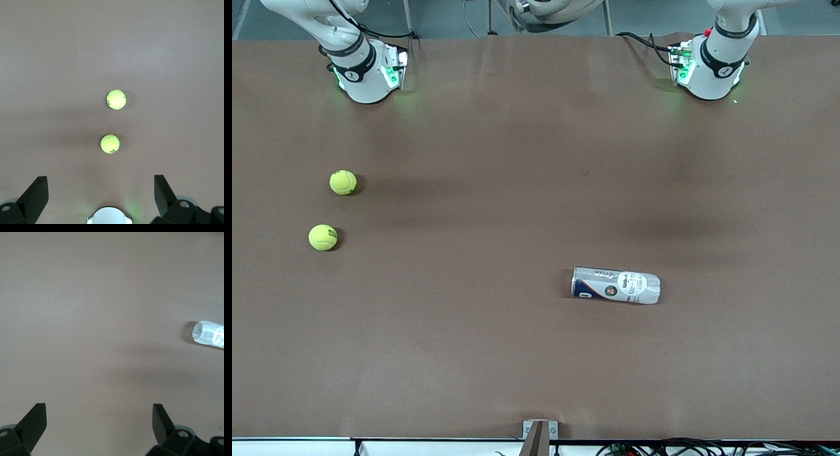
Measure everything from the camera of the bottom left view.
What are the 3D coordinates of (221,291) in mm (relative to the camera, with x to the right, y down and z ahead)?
(375, -179, 616)

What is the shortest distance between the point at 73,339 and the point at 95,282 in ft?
0.666

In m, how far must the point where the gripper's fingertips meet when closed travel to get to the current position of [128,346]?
0.469

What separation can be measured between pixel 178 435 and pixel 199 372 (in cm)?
60.6

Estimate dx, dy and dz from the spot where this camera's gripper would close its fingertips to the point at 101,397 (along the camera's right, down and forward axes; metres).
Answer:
(-0.027, 0.125, 0.475)

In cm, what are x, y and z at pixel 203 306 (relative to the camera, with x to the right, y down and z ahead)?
(31.4, -12.7, 62.0)

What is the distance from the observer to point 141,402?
645 millimetres

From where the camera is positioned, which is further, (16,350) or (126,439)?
(126,439)

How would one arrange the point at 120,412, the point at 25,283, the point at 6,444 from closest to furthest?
1. the point at 6,444
2. the point at 25,283
3. the point at 120,412

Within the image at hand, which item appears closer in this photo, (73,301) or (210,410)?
(73,301)

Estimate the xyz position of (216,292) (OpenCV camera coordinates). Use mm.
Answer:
(356, -174, 616)

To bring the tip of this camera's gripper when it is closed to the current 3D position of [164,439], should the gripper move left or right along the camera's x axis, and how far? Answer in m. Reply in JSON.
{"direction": "right", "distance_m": 0.046}

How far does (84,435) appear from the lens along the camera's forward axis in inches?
25.62

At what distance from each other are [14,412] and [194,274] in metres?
0.787

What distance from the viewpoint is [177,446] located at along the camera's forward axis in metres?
0.095

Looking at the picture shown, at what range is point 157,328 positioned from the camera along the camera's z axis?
0.621 metres

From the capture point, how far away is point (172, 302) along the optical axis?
2.016 feet

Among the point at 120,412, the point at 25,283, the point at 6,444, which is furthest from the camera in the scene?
the point at 120,412

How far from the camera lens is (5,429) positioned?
4.20 inches

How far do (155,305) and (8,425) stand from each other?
0.667 meters

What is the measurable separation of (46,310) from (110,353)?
26.0 cm

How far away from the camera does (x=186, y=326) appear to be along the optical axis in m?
0.624

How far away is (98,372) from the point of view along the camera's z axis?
63.0 centimetres

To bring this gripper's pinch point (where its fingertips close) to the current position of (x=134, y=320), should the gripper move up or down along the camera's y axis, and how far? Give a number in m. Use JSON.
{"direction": "up", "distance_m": 0.146}

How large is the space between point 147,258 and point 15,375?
23.53 inches

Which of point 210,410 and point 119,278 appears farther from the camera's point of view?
point 210,410

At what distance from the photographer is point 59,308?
0.605 meters
